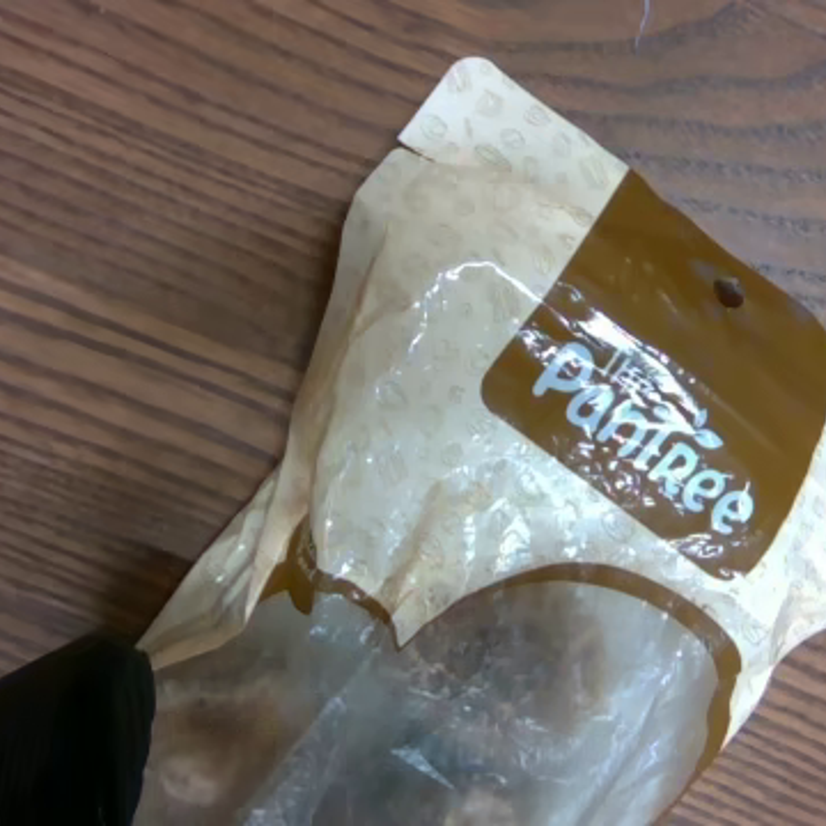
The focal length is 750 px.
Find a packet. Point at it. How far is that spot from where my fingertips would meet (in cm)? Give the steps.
Where the fingertips would meet: at (489, 679), depth ≈ 9.5 cm
Packet: at (602, 485), depth ≈ 15.2 cm
Forward = object depth − fingertip depth = 15.2 − 9.5 = 5.7 cm
Right of the fingertips ≈ 2.3 cm
Down from the fingertips ≈ -1.9 cm
Total distance = √(forward² + right² + down²) = √(5.7² + 2.3² + (-1.9)²) = 6.4 cm
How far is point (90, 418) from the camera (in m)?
0.17
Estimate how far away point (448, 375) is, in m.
0.15
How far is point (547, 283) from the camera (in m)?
0.15
